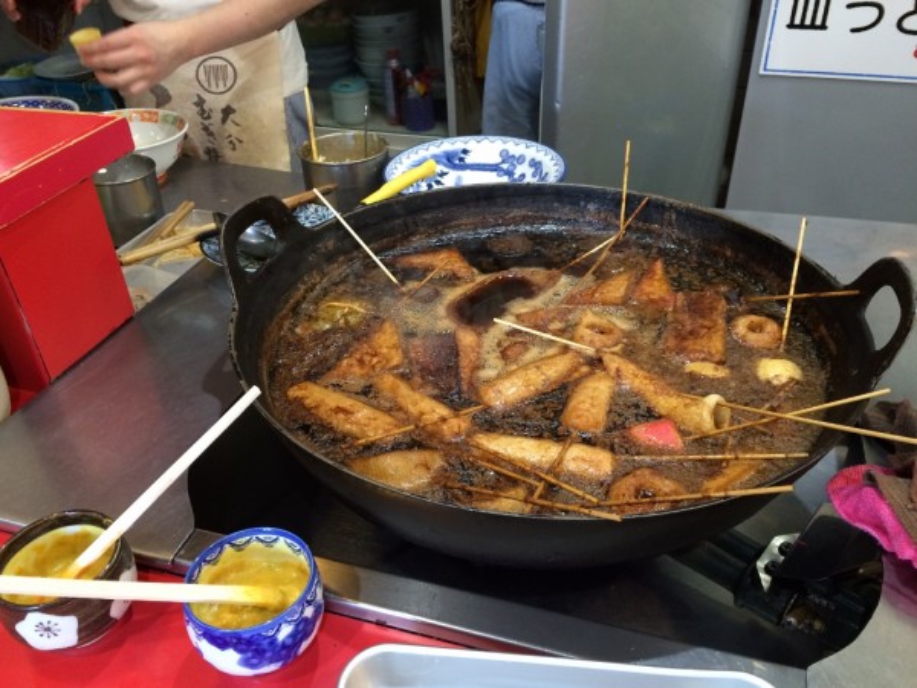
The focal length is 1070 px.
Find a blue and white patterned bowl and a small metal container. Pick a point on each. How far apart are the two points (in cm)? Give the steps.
Blue and white patterned bowl: pixel (480, 162), depth ≈ 120.5 cm
Small metal container: pixel (129, 196), depth ≈ 115.9 cm
Gap in the image plane ≈ 38.5 cm
Depth gap = 120.5 - 115.9 = 4.6 cm
Distance = sqrt(gap in the image plane^2 + depth gap^2) = sqrt(38.5^2 + 4.6^2) = 38.8 cm
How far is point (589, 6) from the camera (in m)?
1.523
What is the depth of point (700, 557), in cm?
84.5
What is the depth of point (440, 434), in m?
0.815
